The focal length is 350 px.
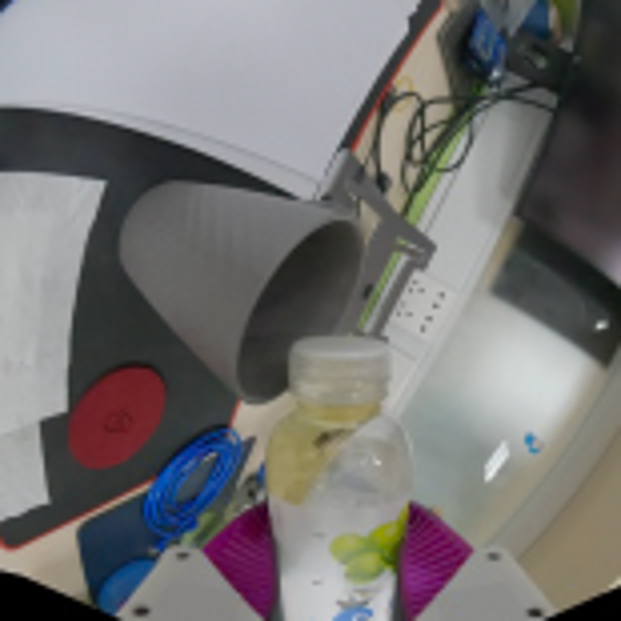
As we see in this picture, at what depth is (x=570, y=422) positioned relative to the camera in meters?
0.40

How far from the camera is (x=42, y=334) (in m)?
0.13

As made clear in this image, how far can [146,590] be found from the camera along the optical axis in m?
0.06

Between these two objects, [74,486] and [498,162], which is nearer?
[74,486]

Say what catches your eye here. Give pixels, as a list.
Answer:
- glass [310,302]
- water bottle [334,514]

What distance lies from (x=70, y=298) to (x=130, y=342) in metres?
0.06

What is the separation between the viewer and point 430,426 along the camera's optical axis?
0.50m

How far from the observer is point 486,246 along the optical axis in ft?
1.46

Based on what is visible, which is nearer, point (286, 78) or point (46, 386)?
point (46, 386)

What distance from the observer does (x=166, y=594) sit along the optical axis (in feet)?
0.20

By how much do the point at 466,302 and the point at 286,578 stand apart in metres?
0.47

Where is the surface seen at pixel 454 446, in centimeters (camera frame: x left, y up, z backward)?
(-22.5, -20.9, -48.5)

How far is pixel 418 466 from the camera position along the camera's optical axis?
0.51 metres

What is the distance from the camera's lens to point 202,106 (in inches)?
5.85

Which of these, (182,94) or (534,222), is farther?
(534,222)

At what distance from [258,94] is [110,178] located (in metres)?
0.10

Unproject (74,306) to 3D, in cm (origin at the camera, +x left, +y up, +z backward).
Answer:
(11.9, 0.7, -14.6)

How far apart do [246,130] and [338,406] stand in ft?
0.55
